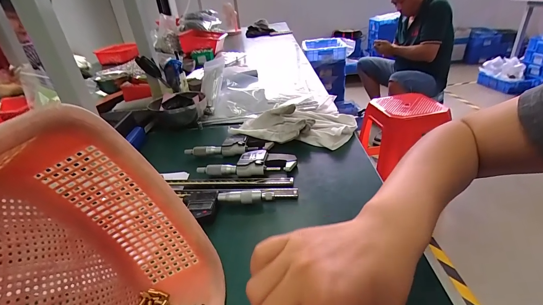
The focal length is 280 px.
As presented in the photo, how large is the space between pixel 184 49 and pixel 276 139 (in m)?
1.365

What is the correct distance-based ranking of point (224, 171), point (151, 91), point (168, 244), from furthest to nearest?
point (151, 91)
point (224, 171)
point (168, 244)

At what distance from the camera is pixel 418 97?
1.405 meters

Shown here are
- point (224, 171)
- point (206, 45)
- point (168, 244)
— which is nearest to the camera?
point (168, 244)

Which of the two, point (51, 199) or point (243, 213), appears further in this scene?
point (243, 213)

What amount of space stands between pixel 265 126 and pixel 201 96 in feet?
0.778

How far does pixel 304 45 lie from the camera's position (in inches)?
85.22

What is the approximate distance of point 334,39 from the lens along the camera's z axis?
79.02 inches

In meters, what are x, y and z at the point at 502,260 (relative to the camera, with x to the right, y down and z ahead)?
(0.783, 0.365, 0.941)

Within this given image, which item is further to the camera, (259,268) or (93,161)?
(93,161)

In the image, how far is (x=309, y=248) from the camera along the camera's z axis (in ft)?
0.596

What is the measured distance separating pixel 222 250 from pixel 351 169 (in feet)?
0.738

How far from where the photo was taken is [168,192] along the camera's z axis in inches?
9.49

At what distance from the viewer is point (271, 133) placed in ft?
1.679

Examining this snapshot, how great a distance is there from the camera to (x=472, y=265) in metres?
0.963

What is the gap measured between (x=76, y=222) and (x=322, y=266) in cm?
19.9

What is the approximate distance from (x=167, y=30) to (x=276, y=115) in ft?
4.804

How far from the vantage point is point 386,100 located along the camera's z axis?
4.641 feet

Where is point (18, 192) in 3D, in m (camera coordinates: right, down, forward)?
(-0.177, 0.028, 0.194)

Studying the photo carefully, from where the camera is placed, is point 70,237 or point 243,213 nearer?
point 70,237

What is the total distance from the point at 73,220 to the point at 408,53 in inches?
70.56

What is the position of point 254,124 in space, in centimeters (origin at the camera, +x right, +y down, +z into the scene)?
(-3.5, -5.8, 56.4)

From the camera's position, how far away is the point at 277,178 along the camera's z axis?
0.421 m
